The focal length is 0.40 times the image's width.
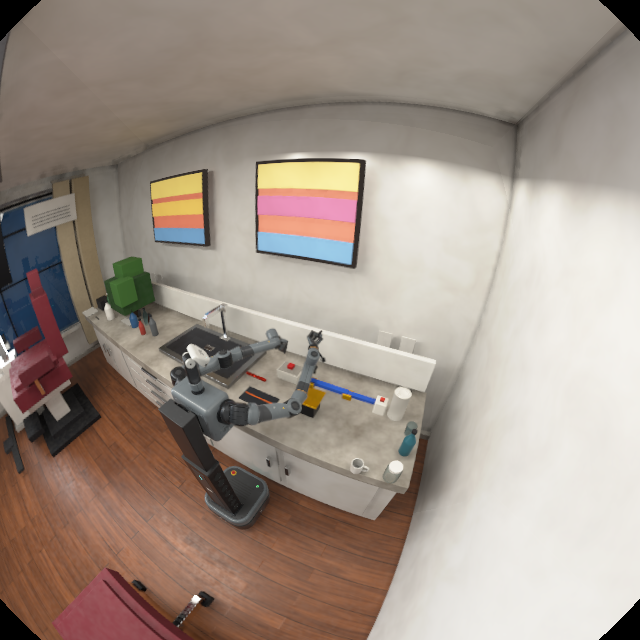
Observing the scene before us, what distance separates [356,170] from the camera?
154.9cm

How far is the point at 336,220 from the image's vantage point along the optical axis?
5.829 ft

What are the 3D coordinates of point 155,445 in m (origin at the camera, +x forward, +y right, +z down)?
(2.068, -1.724, 1.315)

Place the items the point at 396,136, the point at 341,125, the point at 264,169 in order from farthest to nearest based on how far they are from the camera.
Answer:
the point at 264,169, the point at 341,125, the point at 396,136

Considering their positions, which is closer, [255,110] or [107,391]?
[255,110]

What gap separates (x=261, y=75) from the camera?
985mm

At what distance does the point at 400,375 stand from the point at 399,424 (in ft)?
1.284

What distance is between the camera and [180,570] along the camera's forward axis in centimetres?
105.9

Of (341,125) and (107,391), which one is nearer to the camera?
(341,125)

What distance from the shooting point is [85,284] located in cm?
291.5

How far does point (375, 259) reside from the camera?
6.389 ft

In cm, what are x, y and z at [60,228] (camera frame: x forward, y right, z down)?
(211.8, -370.2, -130.5)

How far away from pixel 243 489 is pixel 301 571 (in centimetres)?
81.6

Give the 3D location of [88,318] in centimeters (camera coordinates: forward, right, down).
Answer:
(243.5, -310.2, -2.0)

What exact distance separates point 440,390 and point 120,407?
12.051 feet

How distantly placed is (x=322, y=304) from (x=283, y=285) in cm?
42.7

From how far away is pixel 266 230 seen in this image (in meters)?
2.066

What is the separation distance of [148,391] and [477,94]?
12.494 ft

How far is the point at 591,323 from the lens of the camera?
0.448 meters

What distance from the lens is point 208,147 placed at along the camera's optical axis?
2058 millimetres

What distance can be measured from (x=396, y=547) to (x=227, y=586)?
134.6cm

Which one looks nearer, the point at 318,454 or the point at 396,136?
the point at 318,454

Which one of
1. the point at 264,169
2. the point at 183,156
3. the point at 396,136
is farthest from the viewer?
the point at 183,156
